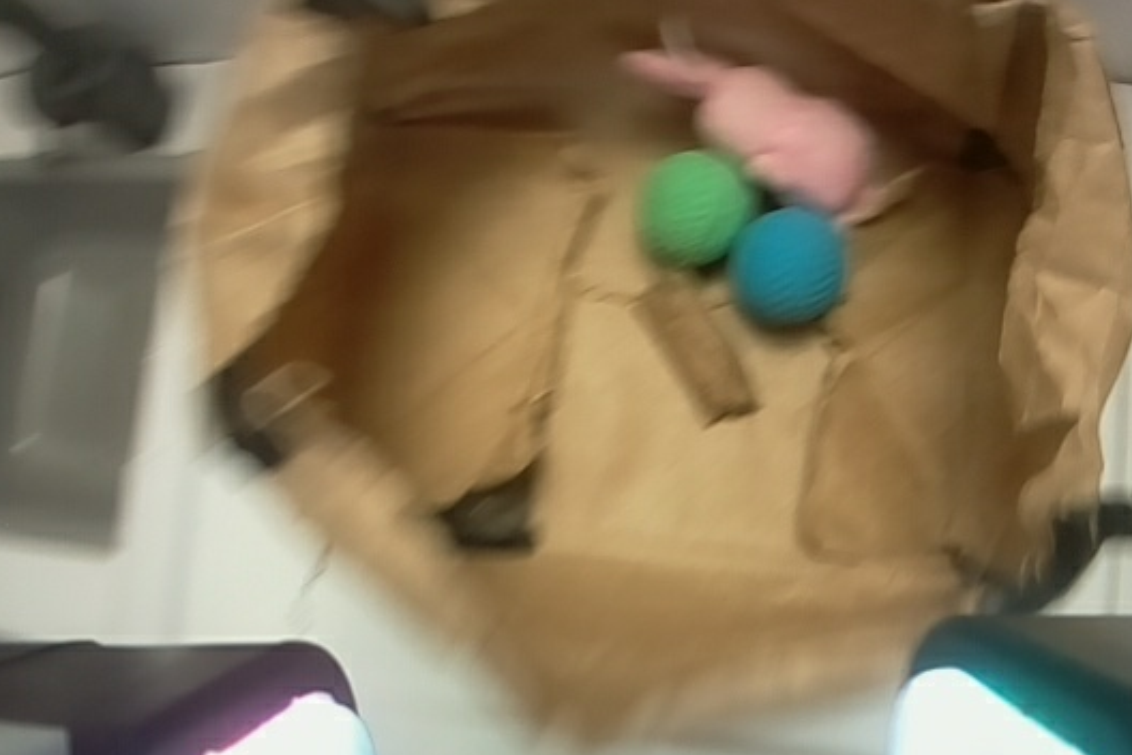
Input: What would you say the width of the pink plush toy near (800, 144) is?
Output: 3.0 cm
